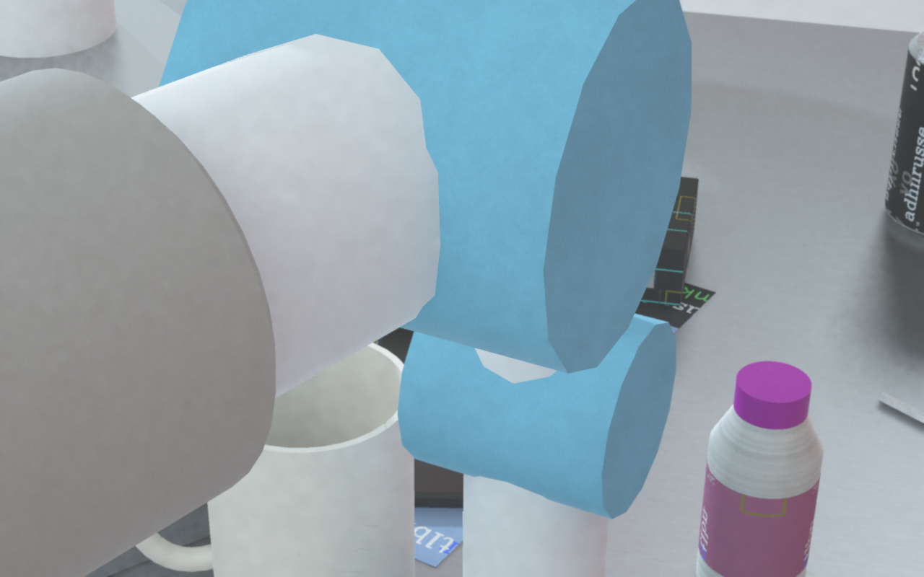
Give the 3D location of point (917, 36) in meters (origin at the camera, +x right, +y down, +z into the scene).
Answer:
(0.261, -0.145, 0.972)

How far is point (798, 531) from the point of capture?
69.4 centimetres

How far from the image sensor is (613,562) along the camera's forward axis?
0.739 m

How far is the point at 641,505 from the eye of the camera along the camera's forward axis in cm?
77.3

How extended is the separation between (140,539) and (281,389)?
0.122ft

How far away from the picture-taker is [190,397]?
0.222 metres

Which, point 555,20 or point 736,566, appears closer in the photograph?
point 555,20

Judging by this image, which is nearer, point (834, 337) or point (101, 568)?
point (101, 568)

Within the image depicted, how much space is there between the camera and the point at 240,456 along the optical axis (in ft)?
0.781

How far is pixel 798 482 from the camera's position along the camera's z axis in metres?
0.679

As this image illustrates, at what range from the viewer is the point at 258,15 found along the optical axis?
11.05 inches

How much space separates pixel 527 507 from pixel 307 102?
12.89 inches

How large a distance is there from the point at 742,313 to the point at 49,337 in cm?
74.0

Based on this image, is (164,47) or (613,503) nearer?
(613,503)

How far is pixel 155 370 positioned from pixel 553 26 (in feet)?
0.295

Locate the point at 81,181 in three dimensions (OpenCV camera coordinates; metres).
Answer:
(-0.049, -0.014, 0.217)

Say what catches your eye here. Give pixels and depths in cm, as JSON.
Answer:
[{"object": "bottle", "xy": [761, 478], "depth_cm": 67.6}]

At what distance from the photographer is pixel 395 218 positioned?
26.0cm
